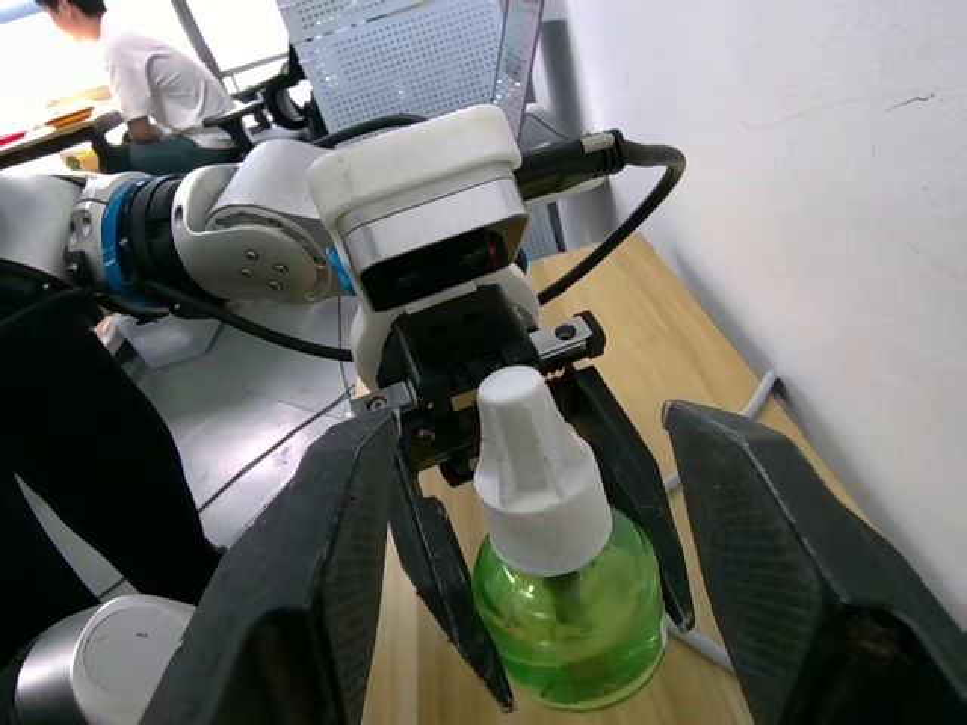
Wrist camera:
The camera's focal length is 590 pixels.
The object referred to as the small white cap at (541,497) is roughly 4 cm long.
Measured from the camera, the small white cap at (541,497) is 12 cm away.
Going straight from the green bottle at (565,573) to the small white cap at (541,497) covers 2 cm.
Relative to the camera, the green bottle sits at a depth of 12 cm.
